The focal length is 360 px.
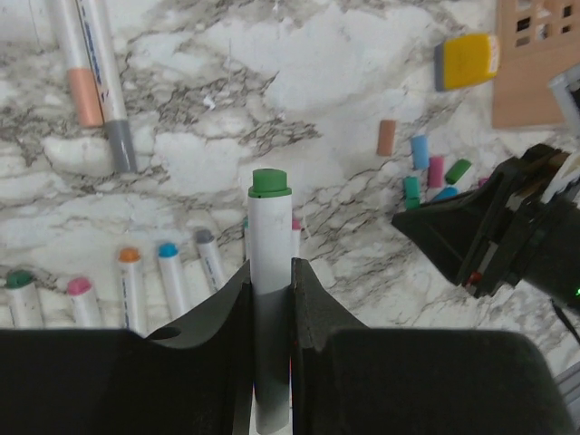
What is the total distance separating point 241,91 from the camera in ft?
0.811

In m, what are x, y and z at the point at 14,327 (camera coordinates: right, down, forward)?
(-0.155, 0.058, 0.195)

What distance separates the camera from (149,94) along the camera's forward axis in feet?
0.717

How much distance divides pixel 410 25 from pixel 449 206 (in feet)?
0.570

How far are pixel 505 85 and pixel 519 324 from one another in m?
0.317

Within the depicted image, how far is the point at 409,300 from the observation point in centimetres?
36.2

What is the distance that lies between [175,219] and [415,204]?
8.65 inches

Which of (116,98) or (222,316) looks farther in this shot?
(116,98)

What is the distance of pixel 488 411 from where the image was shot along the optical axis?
0.098ft

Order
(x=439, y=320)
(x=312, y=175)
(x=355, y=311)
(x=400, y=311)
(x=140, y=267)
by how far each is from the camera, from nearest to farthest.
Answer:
(x=140, y=267) < (x=312, y=175) < (x=355, y=311) < (x=400, y=311) < (x=439, y=320)

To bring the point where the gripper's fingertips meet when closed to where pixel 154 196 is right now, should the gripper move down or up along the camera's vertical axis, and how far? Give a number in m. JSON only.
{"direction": "up", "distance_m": 0.035}

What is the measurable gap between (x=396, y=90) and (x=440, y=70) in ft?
0.182

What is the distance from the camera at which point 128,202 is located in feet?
0.724

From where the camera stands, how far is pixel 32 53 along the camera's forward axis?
0.616 ft

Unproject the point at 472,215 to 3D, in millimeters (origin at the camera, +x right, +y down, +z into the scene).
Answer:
(126, -5, 248)

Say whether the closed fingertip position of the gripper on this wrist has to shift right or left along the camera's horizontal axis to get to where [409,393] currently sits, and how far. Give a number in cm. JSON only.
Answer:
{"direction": "right", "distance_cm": 1.7}

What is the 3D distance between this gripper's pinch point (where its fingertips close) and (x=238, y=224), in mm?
116

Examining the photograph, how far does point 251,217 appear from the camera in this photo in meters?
0.104

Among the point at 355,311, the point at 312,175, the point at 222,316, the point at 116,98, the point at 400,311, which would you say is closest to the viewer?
the point at 222,316

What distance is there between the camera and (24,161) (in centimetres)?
19.2

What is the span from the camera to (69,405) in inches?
1.19

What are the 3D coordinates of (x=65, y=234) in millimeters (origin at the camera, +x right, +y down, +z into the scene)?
(-133, 7, 206)

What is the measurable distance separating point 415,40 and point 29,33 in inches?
11.53

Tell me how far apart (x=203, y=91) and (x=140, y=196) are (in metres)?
0.080

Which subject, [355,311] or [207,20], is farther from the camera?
[355,311]

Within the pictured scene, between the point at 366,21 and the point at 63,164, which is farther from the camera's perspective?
the point at 366,21

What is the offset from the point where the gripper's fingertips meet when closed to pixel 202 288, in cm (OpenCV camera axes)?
(-5.7, 2.9, 10.3)
